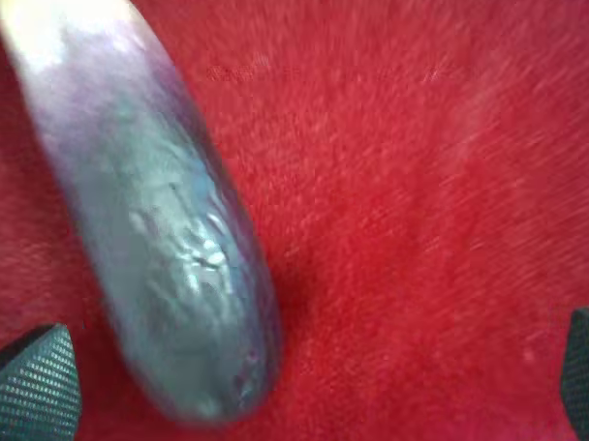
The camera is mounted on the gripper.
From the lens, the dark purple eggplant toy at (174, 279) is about 5 inches away.
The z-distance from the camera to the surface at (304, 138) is 7 inches.
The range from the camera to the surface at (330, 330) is 7 inches.
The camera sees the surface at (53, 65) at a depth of 5 inches.
